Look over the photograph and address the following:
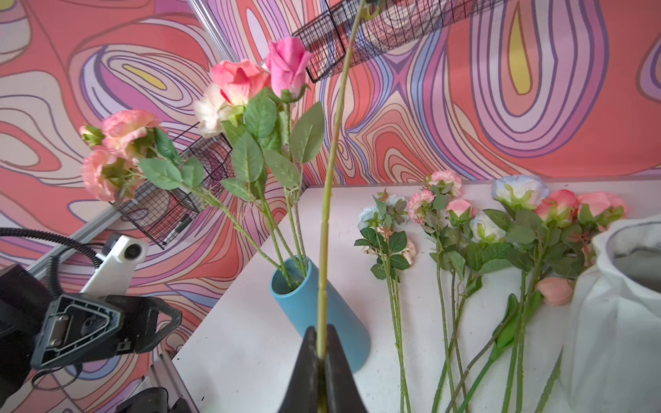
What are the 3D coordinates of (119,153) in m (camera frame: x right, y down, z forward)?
(-0.285, -0.070, 0.329)

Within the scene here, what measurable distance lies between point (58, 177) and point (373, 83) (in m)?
0.797

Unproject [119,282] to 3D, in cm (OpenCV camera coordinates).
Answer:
(-28.3, 10.1, 32.7)

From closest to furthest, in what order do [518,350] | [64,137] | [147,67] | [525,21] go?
[518,350] < [525,21] < [64,137] < [147,67]

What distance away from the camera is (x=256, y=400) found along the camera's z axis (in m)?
0.455

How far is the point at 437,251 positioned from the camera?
0.491m

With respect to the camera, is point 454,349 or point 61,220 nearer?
point 454,349

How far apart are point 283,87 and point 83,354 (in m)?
0.354

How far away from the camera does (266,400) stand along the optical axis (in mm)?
447

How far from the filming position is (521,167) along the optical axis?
0.543 m

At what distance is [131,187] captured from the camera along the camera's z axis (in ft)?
1.262

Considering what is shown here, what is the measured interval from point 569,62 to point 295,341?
71.8 centimetres

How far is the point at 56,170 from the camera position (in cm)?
53.7

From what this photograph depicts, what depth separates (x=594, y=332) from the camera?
181 millimetres

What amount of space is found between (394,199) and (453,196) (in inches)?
5.42

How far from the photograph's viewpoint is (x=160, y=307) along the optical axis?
331 mm

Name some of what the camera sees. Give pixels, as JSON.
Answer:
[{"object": "stem", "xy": [323, 257]}, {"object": "white vase", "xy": [622, 315]}]

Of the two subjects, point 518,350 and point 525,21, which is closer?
point 518,350
